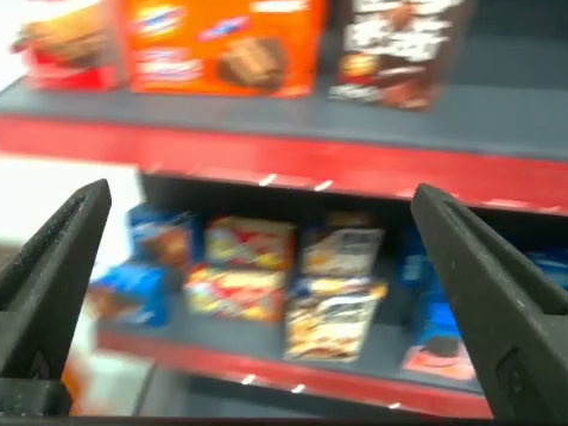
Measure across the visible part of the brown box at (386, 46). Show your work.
Physical size ≈ 9.1 cm
Endpoints: (342, 40), (451, 55)
Apparent size = √((451 - 342)² + (55 - 40)²) = 110 px
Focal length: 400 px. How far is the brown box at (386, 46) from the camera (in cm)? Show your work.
Depth = focal length × physical size / apparent size = 400 × 9.1 / 110 = 33.1 cm
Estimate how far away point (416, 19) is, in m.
0.317
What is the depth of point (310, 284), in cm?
53.8
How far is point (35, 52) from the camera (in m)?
0.388
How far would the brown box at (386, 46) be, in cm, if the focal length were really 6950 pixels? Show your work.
Depth = focal length × physical size / apparent size = 6950 × 9.1 / 110 = 575.0 cm
